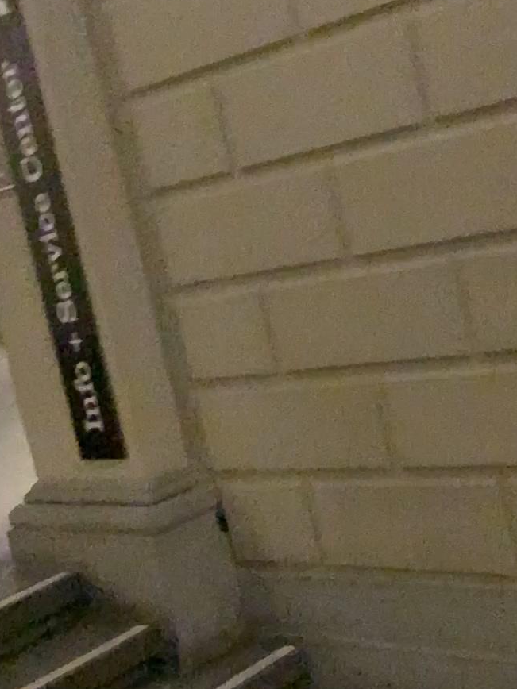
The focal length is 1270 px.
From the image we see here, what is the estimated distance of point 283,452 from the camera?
3.49 metres

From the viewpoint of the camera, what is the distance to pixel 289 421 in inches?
136

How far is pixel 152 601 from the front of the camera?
3676 millimetres

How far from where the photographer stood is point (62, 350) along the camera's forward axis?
3.82 metres

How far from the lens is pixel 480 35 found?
2.76m

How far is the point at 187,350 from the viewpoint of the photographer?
144 inches

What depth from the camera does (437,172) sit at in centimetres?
292

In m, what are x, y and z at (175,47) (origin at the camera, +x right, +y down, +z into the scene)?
(-0.22, -0.80, 3.40)

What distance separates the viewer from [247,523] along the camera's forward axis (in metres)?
3.65

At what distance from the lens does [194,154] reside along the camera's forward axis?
345 cm

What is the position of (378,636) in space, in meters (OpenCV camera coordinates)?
(0.32, 0.79, 3.41)
